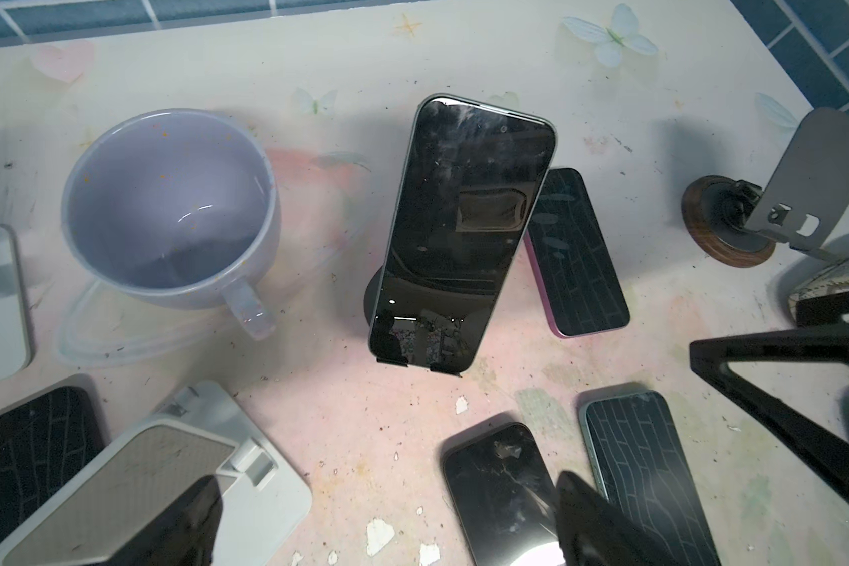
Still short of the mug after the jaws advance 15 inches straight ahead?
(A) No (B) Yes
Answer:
(A)
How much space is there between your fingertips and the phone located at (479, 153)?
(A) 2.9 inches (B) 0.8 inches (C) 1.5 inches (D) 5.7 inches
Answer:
(D)
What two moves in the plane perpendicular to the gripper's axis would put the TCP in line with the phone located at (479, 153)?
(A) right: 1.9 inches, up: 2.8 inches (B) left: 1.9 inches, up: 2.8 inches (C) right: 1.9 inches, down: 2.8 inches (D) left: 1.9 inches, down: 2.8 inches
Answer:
(A)
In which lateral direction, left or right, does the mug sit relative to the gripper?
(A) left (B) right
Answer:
(A)
